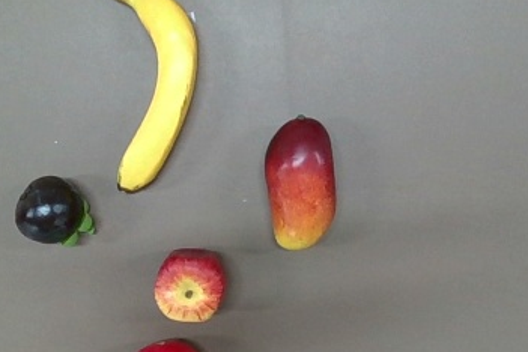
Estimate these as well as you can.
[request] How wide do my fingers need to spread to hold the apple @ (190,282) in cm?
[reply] 6.2 cm
